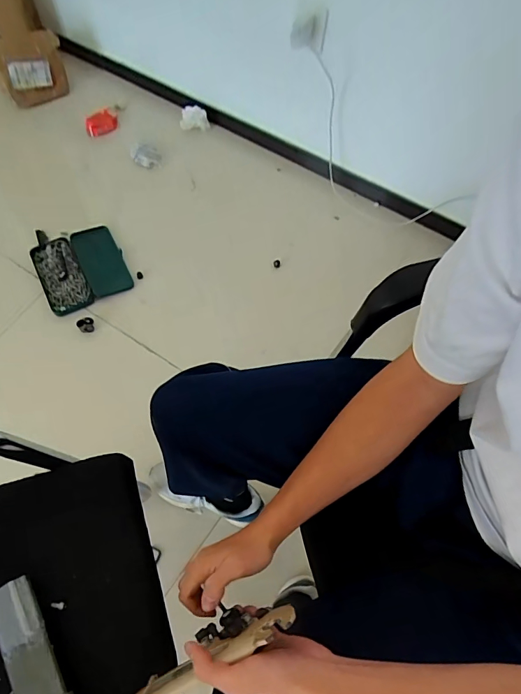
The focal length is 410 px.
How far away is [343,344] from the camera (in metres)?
0.554

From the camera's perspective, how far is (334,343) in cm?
127.6

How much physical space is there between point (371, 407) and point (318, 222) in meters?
1.049

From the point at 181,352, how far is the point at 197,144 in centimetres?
69.9

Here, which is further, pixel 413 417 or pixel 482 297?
pixel 413 417

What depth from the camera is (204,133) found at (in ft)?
4.974

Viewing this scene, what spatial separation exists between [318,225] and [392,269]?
0.851 ft

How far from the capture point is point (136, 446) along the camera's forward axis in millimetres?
1222

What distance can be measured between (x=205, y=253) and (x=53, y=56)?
2.306 ft

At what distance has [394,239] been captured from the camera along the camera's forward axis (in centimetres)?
132.2

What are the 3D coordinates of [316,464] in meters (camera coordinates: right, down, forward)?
(0.059, 0.132, 0.431)

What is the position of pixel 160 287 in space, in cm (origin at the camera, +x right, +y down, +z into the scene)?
(-29.7, -14.9, 124.1)

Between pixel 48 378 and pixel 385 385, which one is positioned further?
pixel 48 378

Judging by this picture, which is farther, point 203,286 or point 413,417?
point 203,286

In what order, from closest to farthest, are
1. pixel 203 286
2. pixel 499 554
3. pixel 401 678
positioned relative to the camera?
pixel 401 678 → pixel 499 554 → pixel 203 286

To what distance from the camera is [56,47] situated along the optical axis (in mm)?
1401

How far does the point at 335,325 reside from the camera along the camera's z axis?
1272 millimetres

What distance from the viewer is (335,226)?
1.377 metres

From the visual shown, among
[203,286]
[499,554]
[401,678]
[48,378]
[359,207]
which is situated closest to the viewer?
[401,678]

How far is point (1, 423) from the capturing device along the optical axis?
1050 millimetres

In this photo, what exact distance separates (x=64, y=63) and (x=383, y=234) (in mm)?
1091

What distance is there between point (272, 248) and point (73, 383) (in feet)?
2.296

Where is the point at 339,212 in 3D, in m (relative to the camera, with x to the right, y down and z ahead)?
(0.229, -0.371, 1.399)
